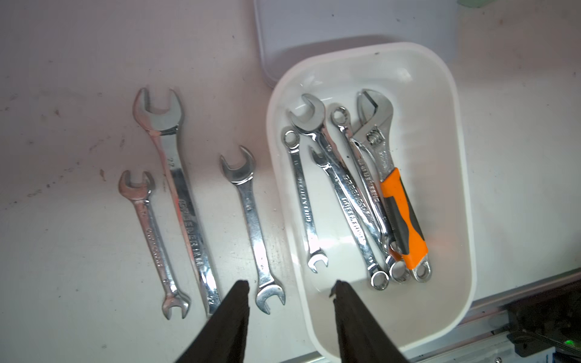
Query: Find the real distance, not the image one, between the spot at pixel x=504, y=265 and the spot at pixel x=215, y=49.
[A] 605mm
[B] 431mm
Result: B
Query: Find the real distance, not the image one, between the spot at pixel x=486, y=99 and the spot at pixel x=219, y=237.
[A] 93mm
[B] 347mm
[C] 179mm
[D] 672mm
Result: B
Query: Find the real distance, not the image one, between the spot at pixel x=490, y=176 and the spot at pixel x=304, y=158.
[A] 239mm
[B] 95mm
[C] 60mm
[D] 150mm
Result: A
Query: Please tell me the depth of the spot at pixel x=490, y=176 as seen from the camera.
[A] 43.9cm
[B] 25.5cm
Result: B
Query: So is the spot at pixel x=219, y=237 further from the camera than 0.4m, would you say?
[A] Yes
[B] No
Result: B
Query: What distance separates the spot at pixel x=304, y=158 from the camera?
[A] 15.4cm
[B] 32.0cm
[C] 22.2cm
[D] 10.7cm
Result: C
